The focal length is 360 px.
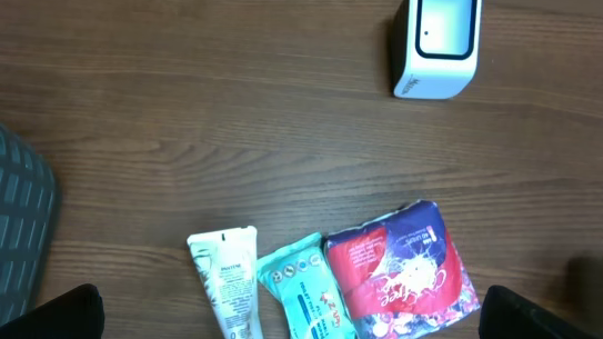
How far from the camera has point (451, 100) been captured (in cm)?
49.5

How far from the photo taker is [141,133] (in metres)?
0.423

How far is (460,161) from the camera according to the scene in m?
0.475

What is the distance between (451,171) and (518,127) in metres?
0.121

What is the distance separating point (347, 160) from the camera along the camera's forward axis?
453mm

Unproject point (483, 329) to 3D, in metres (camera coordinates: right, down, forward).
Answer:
(0.044, 0.039, 0.088)

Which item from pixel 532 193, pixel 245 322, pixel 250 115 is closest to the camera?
pixel 245 322

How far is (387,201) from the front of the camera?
0.448 meters

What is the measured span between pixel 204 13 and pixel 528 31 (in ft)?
1.521

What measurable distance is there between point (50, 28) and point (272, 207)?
0.358 m

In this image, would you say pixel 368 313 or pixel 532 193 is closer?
pixel 368 313

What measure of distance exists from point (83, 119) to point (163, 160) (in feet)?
0.355

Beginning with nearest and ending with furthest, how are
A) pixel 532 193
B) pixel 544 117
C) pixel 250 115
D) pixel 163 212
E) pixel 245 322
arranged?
pixel 245 322
pixel 163 212
pixel 250 115
pixel 532 193
pixel 544 117

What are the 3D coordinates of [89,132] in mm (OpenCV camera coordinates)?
(-251, -43, 415)

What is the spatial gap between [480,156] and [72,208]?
50.3 cm

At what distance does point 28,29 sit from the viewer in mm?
434

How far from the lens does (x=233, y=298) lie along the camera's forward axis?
1.144ft

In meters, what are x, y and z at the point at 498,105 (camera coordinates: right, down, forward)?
(0.268, -0.088, 0.504)

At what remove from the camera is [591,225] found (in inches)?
18.91

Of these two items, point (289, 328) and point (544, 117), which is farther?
point (544, 117)

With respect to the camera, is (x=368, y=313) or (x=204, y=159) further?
(x=204, y=159)

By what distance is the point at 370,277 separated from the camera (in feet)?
1.194

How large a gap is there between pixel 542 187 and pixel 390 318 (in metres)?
0.289
